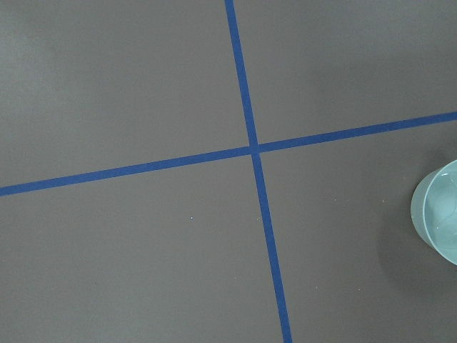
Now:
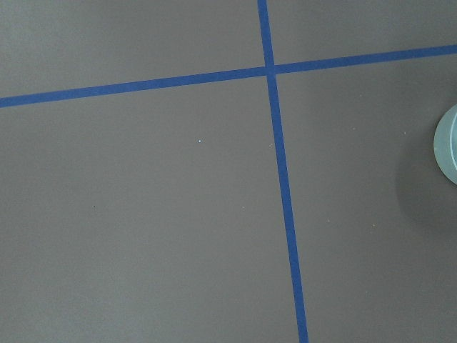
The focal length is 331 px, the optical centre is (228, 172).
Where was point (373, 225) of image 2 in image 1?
[359, 289]
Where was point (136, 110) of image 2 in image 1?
[132, 192]
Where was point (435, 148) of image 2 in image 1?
[413, 215]
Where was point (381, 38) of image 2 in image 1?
[356, 115]
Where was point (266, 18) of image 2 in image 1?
[248, 102]
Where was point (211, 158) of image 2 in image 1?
[202, 233]
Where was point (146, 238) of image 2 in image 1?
[145, 311]
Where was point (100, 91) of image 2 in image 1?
[98, 176]
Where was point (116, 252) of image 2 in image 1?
[117, 326]
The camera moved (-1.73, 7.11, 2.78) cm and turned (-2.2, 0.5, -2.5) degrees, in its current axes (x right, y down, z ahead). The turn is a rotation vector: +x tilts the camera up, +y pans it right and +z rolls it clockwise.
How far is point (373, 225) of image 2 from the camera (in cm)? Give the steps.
Same point in image 1: (359, 289)
Lens distortion: small
With the camera's turn undone = (359, 289) rotated by (2.2, -0.5, 2.5) degrees = (349, 280)
Disparity in y = 280 - 225 = 55 px
Pixels from centre = 280 - 172 = 108 px
Depth = (focal length * move down - pixels from centre * move ahead) / disparity = (331 * 7.11 - 108 * 2.78) / 55 = (2353.41 - 300.24) / 55 = 2053.17 / 55 = 37.3 cm
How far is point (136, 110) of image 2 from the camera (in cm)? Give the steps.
Same point in image 1: (132, 192)
Lens distortion: small
With the camera's turn undone = (132, 192) rotated by (2.2, -0.5, 2.5) degrees = (128, 175)
Disparity in y = 175 - 110 = 65 px
Pixels from centre = 175 - 172 = 3 px
Depth = (focal length * move down - pixels from centre * move ahead) / disparity = (331 * 7.11 - 3 * 2.78) / 65 = (2353.41 - 8.34) / 65 = 2345.07 / 65 = 36.1 cm
